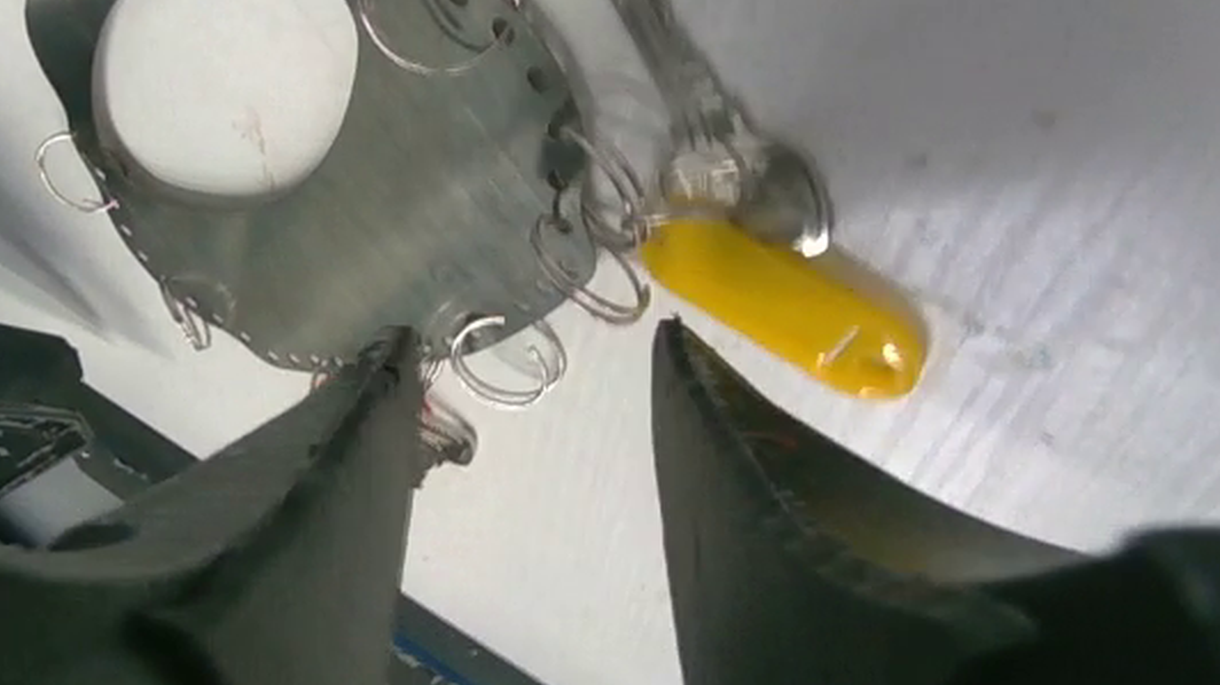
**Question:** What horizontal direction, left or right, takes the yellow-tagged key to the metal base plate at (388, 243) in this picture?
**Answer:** Left.

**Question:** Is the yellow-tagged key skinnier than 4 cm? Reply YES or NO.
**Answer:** YES.

